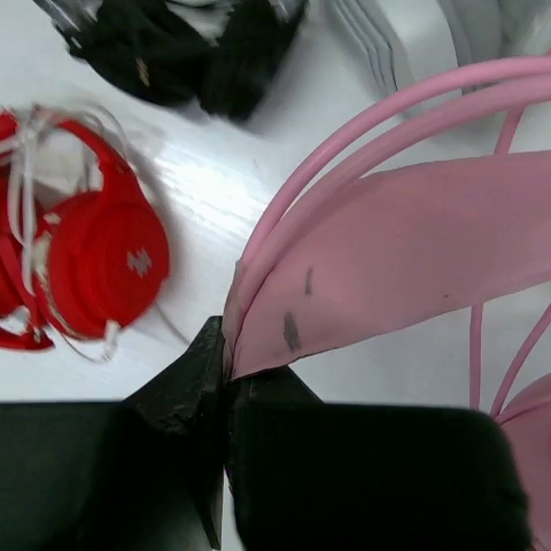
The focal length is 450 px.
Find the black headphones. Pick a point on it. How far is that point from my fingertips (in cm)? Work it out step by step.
Where the fingertips would meet: pixel (239, 330), depth ≈ 14.9 cm
Black headphones: pixel (139, 45), depth ≈ 22.1 cm
Forward = object depth − fingertip depth = 22.1 − 14.9 = 7.2 cm
Right of the fingertips ≈ -5.3 cm
Down from the fingertips ≈ -13.2 cm
Total distance = √(forward² + right² + down²) = √(7.2² + (-5.3)² + (-13.2)²) = 15.9 cm
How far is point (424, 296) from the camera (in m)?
0.096
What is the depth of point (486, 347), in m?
0.302
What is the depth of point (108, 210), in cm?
25.1
